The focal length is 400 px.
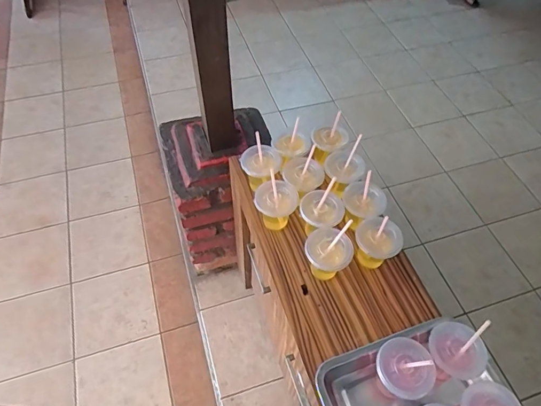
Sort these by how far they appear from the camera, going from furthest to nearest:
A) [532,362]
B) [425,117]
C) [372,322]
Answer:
1. [425,117]
2. [532,362]
3. [372,322]

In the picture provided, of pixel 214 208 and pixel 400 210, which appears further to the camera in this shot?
pixel 400 210

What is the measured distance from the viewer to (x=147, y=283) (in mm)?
1554

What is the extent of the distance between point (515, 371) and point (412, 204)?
680 millimetres

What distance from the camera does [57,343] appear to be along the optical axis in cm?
141.0

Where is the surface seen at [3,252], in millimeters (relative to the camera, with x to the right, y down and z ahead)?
(-1061, 197, 1612)

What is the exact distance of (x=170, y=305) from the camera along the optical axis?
1477mm

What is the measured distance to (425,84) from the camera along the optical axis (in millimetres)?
2054

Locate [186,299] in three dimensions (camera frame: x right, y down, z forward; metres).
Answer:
(-0.309, 0.358, 1.486)

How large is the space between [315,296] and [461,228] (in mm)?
1040

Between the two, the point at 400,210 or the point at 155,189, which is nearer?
the point at 400,210

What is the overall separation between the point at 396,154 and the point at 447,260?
1.770 ft

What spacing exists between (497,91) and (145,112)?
1.844 meters

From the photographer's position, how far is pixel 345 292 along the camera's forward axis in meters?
0.817

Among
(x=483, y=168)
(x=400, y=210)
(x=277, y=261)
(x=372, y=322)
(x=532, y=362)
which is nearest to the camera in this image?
(x=372, y=322)

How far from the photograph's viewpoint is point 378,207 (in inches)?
33.40

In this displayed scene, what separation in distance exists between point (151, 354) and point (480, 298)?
46.57 inches

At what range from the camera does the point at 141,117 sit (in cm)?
207.0

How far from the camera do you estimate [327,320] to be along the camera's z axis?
2.588 feet

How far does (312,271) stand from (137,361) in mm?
882

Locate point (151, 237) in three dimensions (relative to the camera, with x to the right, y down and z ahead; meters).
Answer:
(-0.493, 0.145, 1.668)

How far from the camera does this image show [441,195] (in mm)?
1683

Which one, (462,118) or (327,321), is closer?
(327,321)
